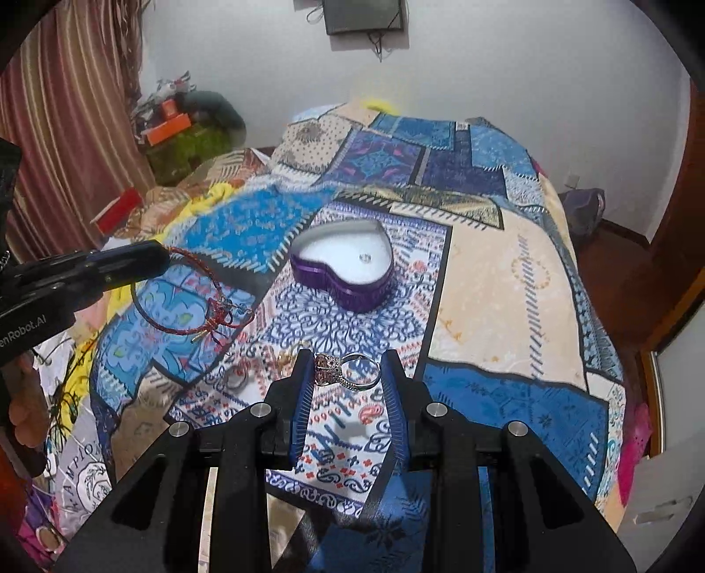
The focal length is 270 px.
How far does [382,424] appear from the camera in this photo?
0.523 feet

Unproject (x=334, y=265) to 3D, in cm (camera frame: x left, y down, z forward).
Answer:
(0.8, -2.3, 23.7)

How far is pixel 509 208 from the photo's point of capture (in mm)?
383

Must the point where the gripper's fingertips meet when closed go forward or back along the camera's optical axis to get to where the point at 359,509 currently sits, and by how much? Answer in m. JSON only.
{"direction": "back", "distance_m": 0.021}

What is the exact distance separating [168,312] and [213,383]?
0.363 feet

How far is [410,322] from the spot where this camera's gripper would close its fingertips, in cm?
11.2

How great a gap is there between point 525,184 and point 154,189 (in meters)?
1.318

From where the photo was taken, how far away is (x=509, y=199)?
48.9 cm

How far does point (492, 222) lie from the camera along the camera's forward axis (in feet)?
1.081

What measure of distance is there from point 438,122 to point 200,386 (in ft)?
3.001

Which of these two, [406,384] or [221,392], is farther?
[221,392]

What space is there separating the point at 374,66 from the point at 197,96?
1.050 metres

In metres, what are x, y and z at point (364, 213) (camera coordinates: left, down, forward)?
(-0.027, -0.101, 0.343)

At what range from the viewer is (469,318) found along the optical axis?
8.96 inches

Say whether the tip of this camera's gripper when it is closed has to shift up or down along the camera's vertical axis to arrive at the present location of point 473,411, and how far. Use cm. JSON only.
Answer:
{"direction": "down", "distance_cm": 4.5}

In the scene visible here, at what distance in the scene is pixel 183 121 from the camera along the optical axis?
3.767ft

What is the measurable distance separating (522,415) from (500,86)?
4.933 feet

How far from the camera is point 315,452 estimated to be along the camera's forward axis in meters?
0.147

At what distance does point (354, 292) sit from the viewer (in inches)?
8.88

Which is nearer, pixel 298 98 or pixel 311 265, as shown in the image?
pixel 311 265

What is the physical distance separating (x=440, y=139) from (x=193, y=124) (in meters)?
1.430

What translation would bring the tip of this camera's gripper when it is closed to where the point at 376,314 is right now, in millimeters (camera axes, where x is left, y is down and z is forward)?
(-28, -17, 107)

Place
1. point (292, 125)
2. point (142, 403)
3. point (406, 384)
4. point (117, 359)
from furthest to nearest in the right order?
point (292, 125)
point (117, 359)
point (142, 403)
point (406, 384)

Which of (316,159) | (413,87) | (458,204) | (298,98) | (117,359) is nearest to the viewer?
(117,359)

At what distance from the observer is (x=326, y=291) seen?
0.842 ft

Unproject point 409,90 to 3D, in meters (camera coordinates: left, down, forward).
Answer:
(-0.341, -1.048, 1.110)

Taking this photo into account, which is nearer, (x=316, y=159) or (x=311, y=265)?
(x=311, y=265)
